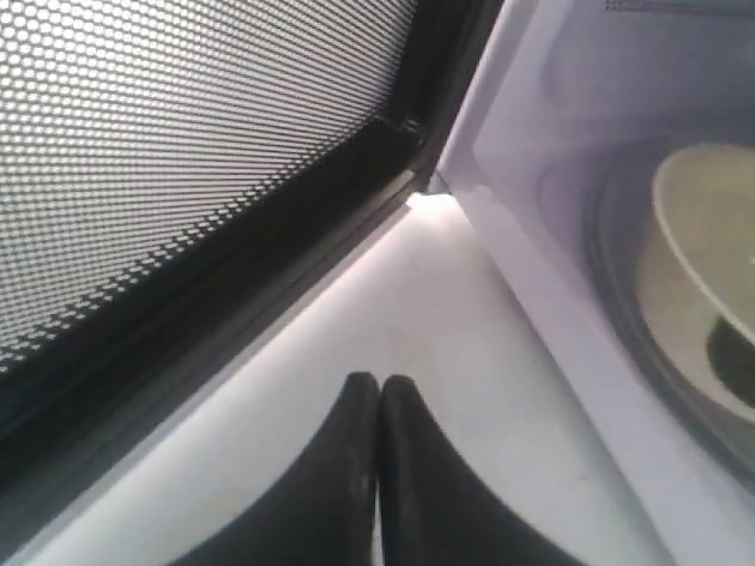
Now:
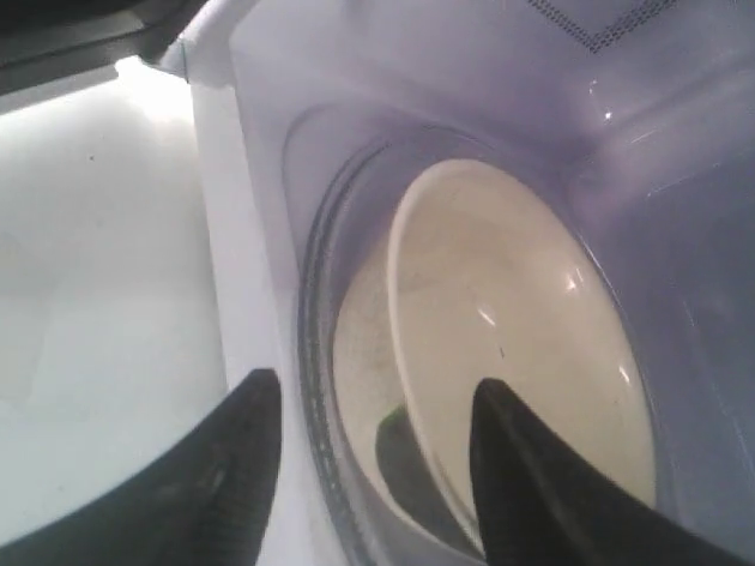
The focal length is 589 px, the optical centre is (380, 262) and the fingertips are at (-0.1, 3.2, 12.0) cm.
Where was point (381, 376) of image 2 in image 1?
[692, 306]
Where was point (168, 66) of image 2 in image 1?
[434, 190]
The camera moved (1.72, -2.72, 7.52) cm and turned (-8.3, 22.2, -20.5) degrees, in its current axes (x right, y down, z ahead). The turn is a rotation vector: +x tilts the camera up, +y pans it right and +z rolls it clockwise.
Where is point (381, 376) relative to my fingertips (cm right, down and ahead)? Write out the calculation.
Match in image 1: (692, 306)
Lens distortion: small
Corrected for the turn = (692, 306) rotated by (8.3, -22.2, 20.5) degrees = (425, 277)
Parallax in y = 277 - 376 = -99 px
Pixels from centre = 277 - 262 = 15 px
Depth = (focal length * move down - pixels from centre * move ahead) / parallax = (589 * (-2.72) - 15 * 7.52) / (-99) = (-1602.08 - 112.8) / (-99) = -1714.88 / (-99) = 17.3 cm
Right of the camera = (x - centre x) * depth / focal length = (381 - 380) * 17.3 / 589 = 0.0 cm
Down from the camera = (y - centre y) * depth / focal length = (376 - 262) * 17.3 / 589 = 3.3 cm
Offset = (right, down, depth) - fingertips = (0.0, 3.3, 17.3) - (-0.1, 3.2, 12.0) = (0.1, 0.1, 5.3) cm
Between the fingers? no
